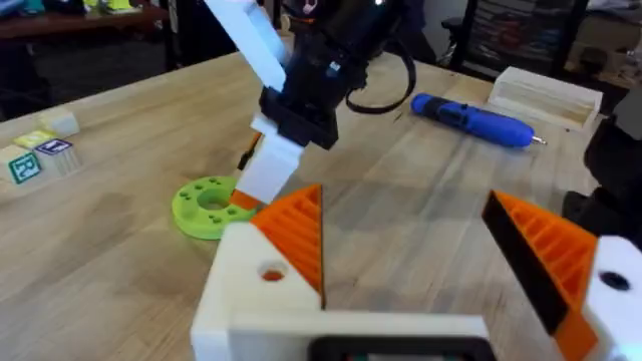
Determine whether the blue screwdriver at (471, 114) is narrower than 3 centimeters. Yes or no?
no
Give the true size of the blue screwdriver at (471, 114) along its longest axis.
The longest visible dimension of the blue screwdriver at (471, 114) is 20.4 centimeters.
